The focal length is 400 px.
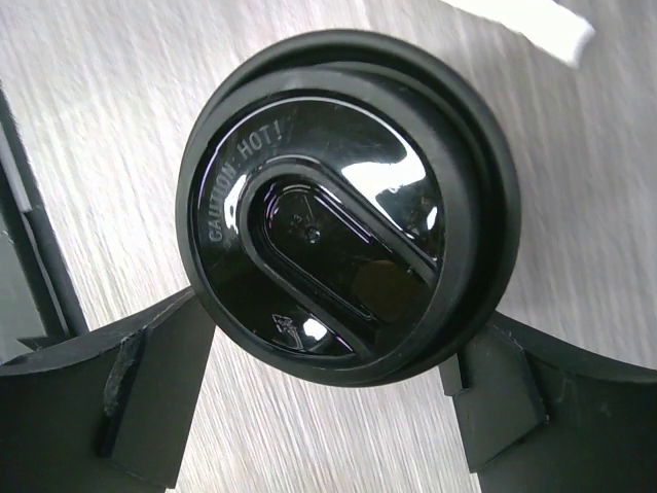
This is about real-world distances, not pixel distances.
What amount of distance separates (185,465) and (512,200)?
0.910ft

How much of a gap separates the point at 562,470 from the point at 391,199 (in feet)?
0.19

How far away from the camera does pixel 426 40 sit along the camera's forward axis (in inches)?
6.53

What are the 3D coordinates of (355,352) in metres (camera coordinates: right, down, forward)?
(0.006, 0.025, 0.094)

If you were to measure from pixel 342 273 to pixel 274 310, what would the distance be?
0.02 m

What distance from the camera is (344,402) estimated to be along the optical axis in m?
0.22

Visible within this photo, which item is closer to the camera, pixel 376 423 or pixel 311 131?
pixel 311 131

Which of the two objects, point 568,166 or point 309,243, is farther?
point 568,166

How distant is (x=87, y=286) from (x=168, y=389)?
0.19 metres

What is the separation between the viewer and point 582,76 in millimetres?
152

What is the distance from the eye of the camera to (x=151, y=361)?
9.7 cm

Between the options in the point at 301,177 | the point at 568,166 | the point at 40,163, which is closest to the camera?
the point at 301,177

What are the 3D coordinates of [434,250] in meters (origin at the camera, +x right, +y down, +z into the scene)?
(0.022, 0.001, 0.082)

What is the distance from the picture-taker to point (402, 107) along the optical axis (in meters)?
0.08

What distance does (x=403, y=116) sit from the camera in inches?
3.06

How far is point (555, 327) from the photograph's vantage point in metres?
0.17

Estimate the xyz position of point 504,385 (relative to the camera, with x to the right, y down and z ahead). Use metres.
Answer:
(0.039, 0.031, 0.089)

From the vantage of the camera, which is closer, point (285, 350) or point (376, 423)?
point (285, 350)

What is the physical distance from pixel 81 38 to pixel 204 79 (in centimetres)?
8.1

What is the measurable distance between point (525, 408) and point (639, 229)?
12.1 centimetres

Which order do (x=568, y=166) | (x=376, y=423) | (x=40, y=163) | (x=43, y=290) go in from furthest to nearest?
(x=43, y=290), (x=40, y=163), (x=376, y=423), (x=568, y=166)

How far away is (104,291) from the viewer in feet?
0.84

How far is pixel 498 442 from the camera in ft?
0.30
